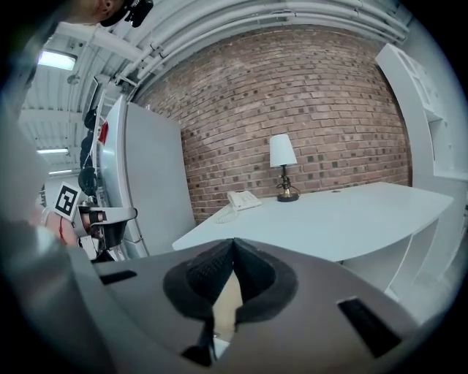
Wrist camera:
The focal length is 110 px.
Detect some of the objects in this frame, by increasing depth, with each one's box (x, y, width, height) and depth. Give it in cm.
1. white refrigerator: [98, 96, 97, 163], 53.0 cm
2. white table lamp: [270, 134, 30, 68], 55.4 cm
3. white corded telephone: [216, 191, 46, 33], 62.1 cm

